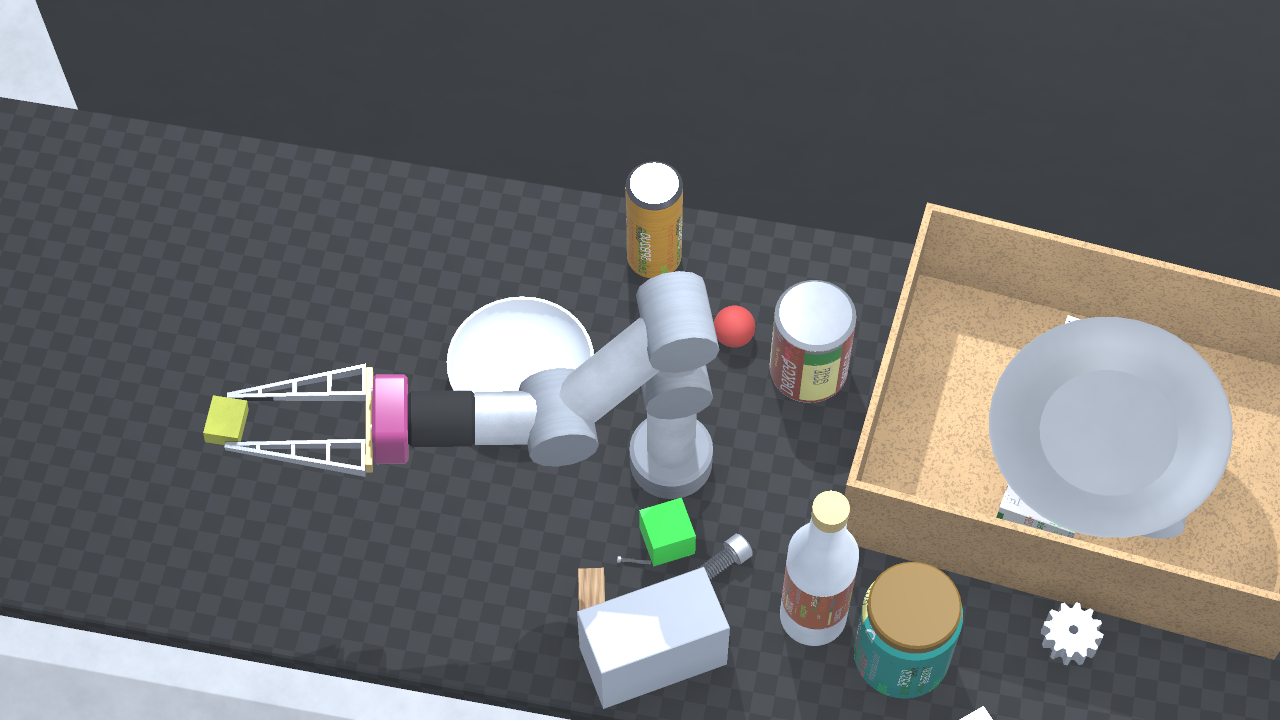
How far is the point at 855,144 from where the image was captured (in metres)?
2.652

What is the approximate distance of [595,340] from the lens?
217.5 centimetres

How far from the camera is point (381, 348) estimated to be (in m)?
2.172

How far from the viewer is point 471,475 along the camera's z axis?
6.919ft

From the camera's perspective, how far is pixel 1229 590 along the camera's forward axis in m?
1.928

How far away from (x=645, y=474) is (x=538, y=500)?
0.343 ft

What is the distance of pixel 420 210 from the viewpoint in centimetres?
224.5

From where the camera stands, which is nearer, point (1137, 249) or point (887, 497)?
point (887, 497)

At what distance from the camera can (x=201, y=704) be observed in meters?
2.853

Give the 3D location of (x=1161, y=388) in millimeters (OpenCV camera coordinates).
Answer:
(468, 26, 2046)

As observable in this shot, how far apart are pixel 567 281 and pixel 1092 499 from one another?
54.6cm

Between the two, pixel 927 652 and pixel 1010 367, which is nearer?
pixel 927 652

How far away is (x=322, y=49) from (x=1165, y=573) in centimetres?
124.2

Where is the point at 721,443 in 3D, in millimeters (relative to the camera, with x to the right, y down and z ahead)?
(76, 78, 2123)

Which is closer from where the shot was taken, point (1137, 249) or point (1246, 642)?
point (1246, 642)

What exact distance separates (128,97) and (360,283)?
31.57 inches

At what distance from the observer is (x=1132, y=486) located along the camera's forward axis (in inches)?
79.21

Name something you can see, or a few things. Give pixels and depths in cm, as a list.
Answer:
- ball (734, 326): 213.9 cm
